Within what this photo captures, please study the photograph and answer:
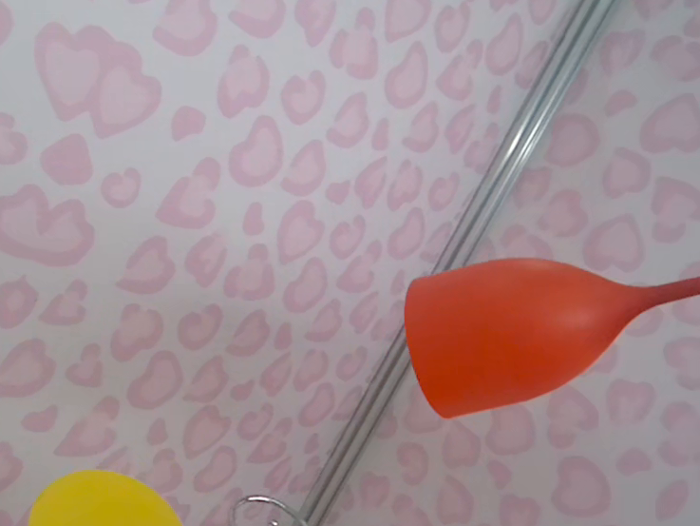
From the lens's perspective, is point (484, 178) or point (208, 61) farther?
point (484, 178)

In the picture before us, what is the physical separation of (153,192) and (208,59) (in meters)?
0.129

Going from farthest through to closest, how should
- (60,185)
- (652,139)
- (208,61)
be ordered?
1. (652,139)
2. (208,61)
3. (60,185)

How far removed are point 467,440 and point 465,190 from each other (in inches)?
13.30

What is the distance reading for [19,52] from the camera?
475mm

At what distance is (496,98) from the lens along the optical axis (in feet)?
3.054

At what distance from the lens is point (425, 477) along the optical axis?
3.154 feet

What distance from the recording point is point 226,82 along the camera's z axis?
0.623 meters

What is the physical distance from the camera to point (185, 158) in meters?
0.621

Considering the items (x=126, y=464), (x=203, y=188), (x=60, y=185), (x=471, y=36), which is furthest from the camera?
(x=471, y=36)

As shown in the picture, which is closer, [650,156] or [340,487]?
[650,156]

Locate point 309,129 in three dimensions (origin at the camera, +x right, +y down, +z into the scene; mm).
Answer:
(-53, -137, 723)

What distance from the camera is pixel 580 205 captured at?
3.064ft

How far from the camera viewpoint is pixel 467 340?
0.368 meters

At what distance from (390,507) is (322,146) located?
1.760 ft

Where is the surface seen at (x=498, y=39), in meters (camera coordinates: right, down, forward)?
(0.180, -0.267, 0.886)

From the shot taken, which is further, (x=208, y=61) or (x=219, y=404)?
(x=219, y=404)

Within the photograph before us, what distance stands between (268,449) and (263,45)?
52.1cm

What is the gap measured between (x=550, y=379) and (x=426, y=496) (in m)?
0.651

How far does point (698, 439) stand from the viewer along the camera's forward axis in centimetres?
80.1

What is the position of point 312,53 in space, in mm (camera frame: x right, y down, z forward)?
(-46, -204, 687)

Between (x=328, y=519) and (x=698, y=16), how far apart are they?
837mm

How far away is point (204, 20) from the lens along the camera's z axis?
1.911ft
